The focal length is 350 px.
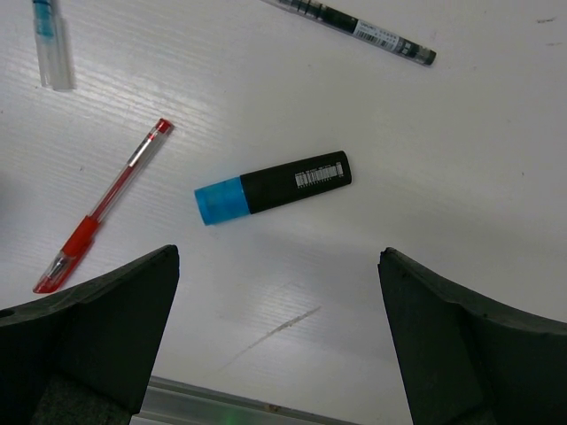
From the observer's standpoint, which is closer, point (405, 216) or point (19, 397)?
point (19, 397)

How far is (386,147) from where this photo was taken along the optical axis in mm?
246

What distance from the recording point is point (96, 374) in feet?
0.290

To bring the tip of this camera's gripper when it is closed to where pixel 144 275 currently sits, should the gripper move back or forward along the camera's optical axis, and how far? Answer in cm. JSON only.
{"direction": "back", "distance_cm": 3.2}

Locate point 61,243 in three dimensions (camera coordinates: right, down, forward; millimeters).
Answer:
(-161, 24, 241)

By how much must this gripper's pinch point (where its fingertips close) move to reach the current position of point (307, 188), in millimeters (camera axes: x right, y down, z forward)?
(17, -34, 86)

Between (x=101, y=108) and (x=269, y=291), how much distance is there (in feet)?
0.562

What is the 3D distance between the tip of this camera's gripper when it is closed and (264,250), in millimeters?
104

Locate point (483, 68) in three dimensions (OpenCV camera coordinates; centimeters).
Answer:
(13.5, -10.0, 24.2)

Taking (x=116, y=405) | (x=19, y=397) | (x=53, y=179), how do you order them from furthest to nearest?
(x=53, y=179) > (x=116, y=405) > (x=19, y=397)

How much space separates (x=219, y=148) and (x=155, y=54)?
2.87 inches

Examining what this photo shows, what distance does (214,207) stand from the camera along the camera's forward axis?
0.754 ft

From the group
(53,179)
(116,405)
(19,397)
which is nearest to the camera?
(19,397)

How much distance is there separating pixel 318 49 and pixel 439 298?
0.642 feet

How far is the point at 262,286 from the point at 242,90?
13.9cm

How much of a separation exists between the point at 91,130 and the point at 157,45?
0.234ft

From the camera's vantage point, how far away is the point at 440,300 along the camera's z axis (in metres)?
0.088

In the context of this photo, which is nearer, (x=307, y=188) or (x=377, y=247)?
(x=307, y=188)

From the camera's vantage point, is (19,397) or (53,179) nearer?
(19,397)

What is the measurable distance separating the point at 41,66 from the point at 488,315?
278 mm

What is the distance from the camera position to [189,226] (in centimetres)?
24.5

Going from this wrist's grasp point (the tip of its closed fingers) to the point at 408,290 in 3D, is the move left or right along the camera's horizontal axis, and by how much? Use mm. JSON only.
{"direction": "right", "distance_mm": 44}

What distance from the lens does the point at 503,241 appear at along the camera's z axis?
26.4cm

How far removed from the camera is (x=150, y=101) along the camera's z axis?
0.757ft

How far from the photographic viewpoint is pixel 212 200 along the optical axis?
0.751ft

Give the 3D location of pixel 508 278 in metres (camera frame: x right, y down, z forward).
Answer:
(0.169, 0.053, 0.269)

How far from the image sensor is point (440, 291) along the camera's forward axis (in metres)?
0.094
